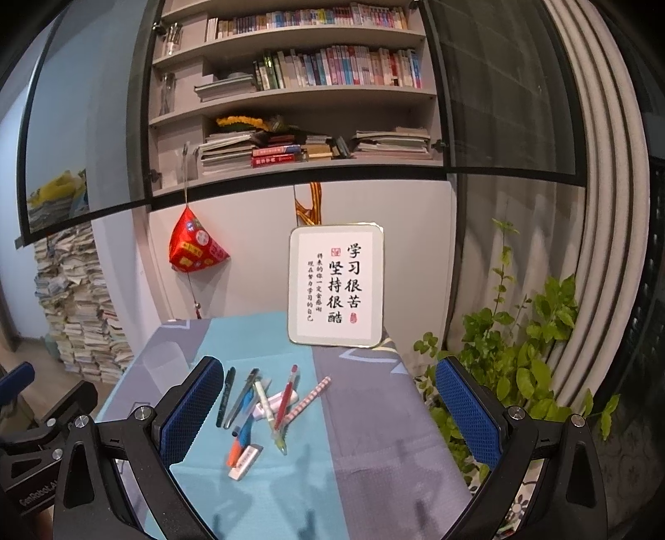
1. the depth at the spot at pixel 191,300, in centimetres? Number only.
82.4
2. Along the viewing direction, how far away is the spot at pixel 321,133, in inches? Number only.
34.9
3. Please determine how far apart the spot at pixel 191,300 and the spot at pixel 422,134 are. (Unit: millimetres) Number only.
1039
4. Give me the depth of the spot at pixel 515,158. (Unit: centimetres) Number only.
46.2
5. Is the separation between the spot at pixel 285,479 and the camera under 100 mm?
No
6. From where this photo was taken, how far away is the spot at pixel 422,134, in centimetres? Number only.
78.9
